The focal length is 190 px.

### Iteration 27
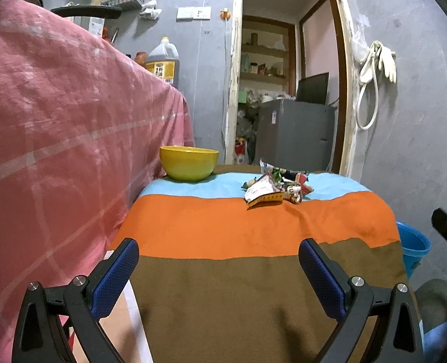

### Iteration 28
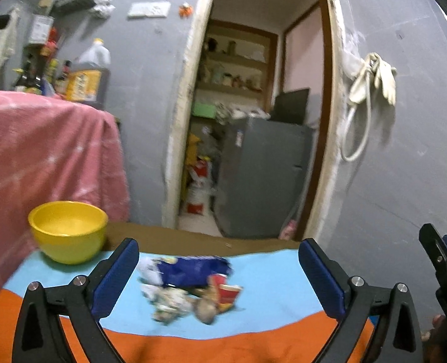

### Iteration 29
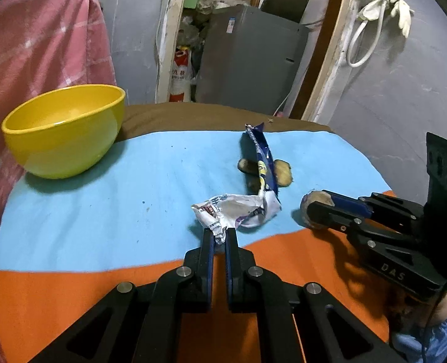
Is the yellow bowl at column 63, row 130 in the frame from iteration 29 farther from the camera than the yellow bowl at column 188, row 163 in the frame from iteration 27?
nope
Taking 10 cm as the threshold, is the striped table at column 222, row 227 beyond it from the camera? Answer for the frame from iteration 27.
yep

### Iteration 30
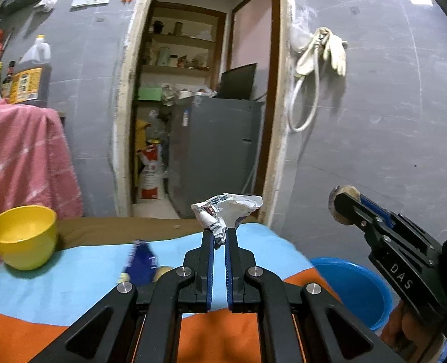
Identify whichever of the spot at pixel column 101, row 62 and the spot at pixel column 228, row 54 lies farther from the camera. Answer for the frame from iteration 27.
spot at pixel column 228, row 54
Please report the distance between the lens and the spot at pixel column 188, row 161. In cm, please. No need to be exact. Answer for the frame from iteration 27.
38
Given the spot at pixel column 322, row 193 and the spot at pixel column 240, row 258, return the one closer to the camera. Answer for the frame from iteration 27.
spot at pixel column 240, row 258
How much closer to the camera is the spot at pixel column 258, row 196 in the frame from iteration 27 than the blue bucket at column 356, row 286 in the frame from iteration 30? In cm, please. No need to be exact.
6
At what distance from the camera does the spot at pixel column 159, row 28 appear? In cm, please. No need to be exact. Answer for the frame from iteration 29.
41
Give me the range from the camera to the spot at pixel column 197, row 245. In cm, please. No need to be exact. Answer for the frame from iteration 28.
32
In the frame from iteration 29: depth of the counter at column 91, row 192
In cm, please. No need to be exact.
14
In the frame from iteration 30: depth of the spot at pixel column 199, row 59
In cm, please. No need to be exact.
177
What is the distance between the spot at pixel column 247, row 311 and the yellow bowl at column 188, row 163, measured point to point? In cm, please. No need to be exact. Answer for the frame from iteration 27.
30
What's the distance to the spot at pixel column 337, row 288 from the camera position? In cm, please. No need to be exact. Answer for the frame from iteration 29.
11
